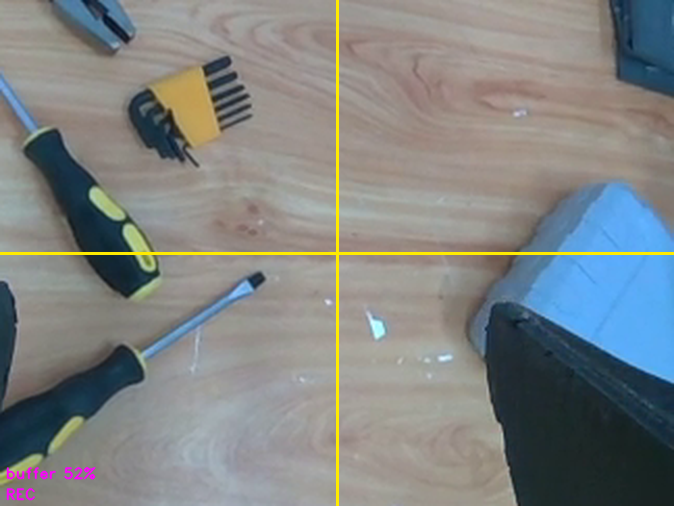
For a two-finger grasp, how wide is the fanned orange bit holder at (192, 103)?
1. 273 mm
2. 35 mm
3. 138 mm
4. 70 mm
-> 2.
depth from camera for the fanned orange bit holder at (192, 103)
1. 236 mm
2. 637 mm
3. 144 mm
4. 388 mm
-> 4.
